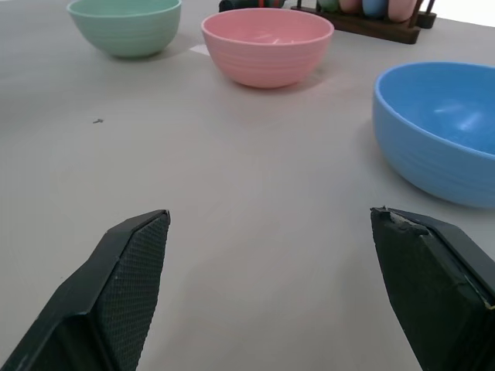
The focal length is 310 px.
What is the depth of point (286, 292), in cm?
13.7
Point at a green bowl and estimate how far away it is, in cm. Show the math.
Position in the image: (124, 40)
Opposite edges: (78, 28), (177, 28)
Apparent size = 177 − 78 = 99 px
Actual size ≈ 10.8 cm
Depth = focal length × actual size / apparent size = 310 × 10.8 / 99 = 33.8 cm
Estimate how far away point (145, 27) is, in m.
0.33
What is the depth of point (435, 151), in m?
0.16
